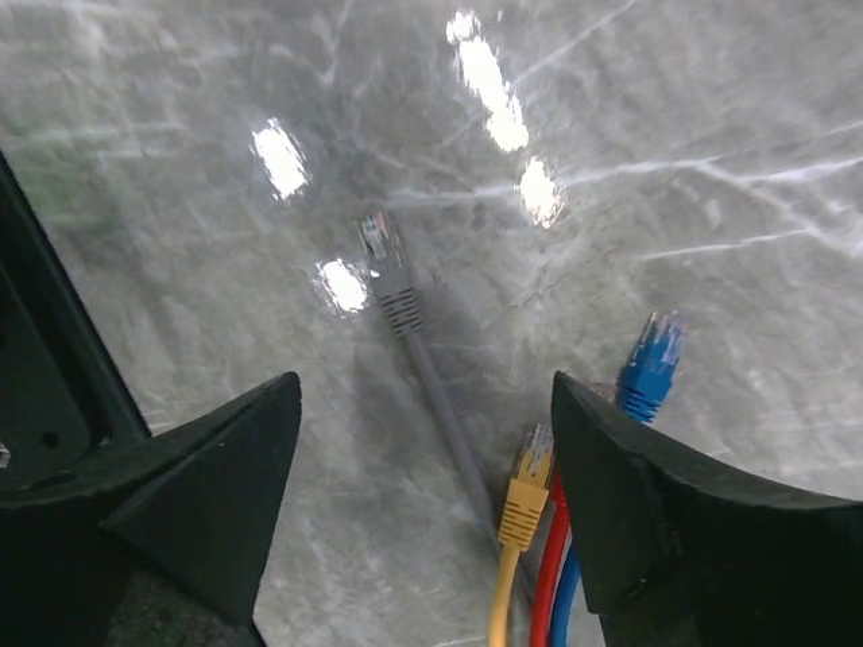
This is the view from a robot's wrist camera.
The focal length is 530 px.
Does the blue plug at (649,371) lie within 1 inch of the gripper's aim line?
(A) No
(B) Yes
A
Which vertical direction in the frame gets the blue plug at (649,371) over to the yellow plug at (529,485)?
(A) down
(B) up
A
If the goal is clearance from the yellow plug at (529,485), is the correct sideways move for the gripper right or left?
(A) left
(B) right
A
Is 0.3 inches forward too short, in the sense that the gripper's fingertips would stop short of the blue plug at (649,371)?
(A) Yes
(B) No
A
